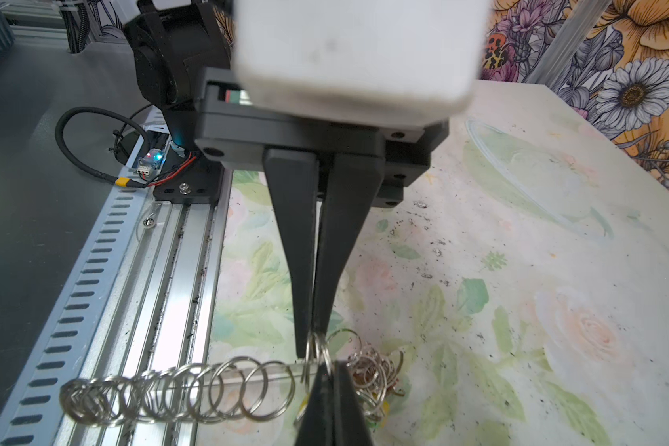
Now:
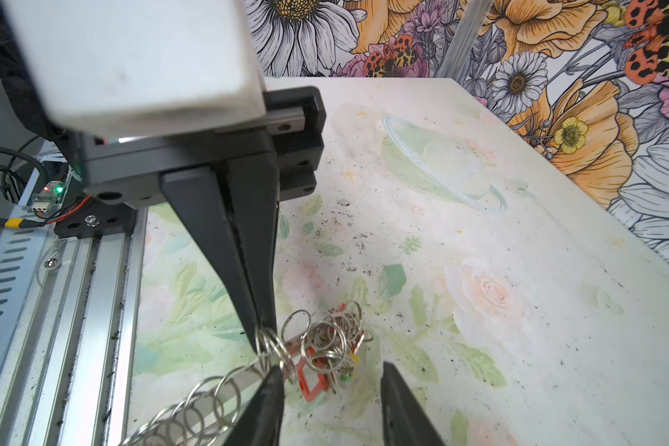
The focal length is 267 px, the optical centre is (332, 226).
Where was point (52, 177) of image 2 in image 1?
[153, 145]
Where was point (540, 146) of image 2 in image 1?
[655, 171]
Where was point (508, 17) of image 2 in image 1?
[631, 17]
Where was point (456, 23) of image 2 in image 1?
[560, 23]
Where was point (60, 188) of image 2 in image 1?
[159, 155]
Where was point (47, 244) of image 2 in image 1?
[146, 204]
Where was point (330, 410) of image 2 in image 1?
[401, 423]
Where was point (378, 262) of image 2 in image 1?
[456, 274]
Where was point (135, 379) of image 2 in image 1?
[212, 345]
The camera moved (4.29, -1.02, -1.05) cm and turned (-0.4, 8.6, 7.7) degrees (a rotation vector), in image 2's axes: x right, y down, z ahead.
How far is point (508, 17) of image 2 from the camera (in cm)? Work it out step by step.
Match in image 1: (631, 17)
Lens distortion: small, but non-square pixels can throw off triangulation
Depth ≈ 61.4 cm
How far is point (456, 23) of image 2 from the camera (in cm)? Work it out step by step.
Match in image 1: (560, 23)
Lens distortion: small, but non-square pixels can throw off triangulation
Depth ≈ 68.2 cm
